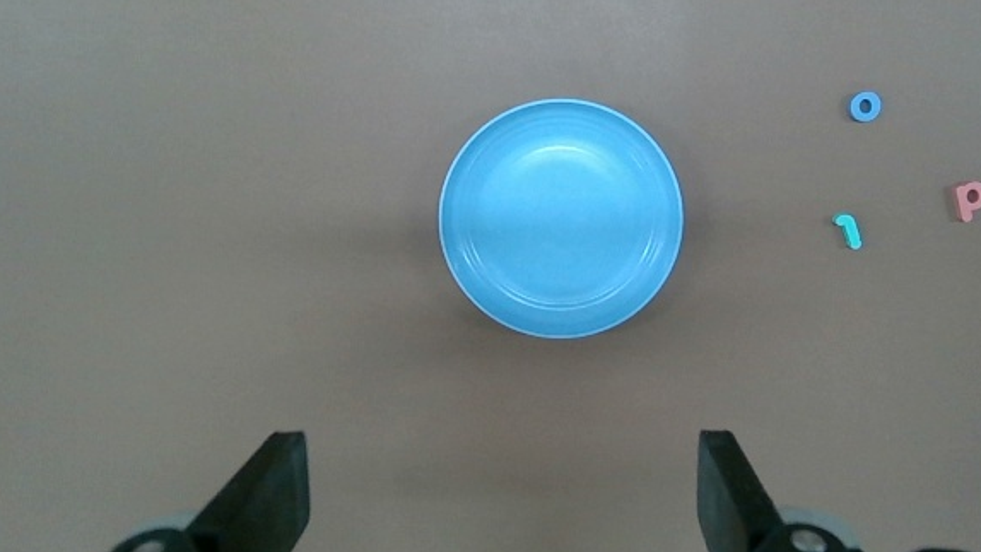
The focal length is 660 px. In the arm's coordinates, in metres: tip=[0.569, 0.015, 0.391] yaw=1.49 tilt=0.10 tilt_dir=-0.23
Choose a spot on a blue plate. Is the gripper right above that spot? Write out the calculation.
Blue plate: pixel (563, 200)
Where the gripper would land: (541, 184)
Error right in the image ≈ 0.017 m
Error up in the image ≈ -0.014 m
Image right, in the arm's axes = (cos(yaw), sin(yaw)) = (cos(1.49), sin(1.49)) = (0.081, 0.997)
Image up, in the arm's axes = (-sin(yaw), cos(yaw)) = (-0.997, 0.081)
Move = error right × image right + error up × image up = 0.017 × (0.081, 0.997) + (-0.014) × (-0.997, 0.081) = (0.015, 0.016) m
Goal = tip + move = (0.569, 0.015) + (0.015, 0.016) = (0.584, 0.031) m
Length of the move = √(0.015² + 0.016²) = 0.022 m
Lined up (within 0.02 m)? 0.022 ≥ 0.02, so no
